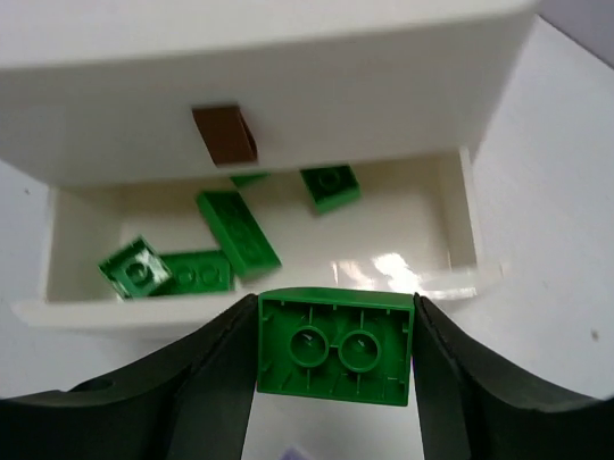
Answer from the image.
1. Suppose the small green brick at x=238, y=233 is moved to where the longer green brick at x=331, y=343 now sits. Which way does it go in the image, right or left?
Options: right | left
right
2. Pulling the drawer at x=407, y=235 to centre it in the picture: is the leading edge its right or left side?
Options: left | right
left
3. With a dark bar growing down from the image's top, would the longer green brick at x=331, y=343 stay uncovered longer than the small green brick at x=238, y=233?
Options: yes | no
yes
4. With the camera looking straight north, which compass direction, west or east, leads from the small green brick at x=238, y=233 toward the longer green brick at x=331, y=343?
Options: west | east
east
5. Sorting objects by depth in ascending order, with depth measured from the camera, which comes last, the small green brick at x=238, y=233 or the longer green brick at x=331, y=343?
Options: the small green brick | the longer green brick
the small green brick
